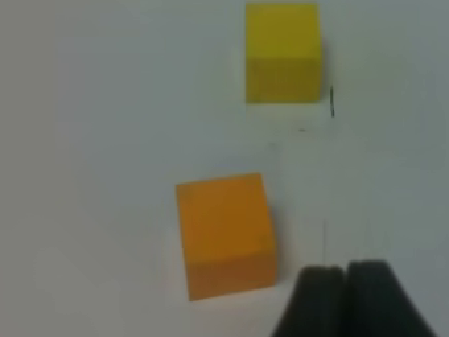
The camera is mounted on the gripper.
To fit around the yellow cube @ 281,52, the fingers should spread 4.1 cm.
